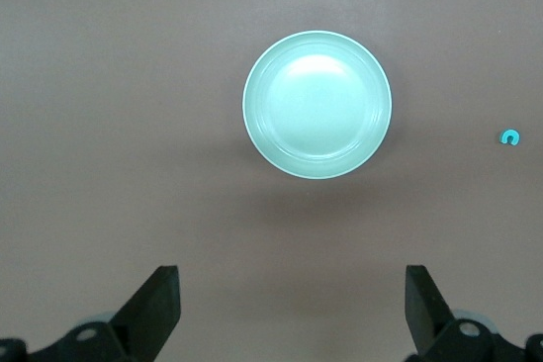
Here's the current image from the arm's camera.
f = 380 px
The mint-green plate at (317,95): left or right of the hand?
Right

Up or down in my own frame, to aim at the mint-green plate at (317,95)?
Up

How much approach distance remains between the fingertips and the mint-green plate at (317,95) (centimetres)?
37.0 centimetres

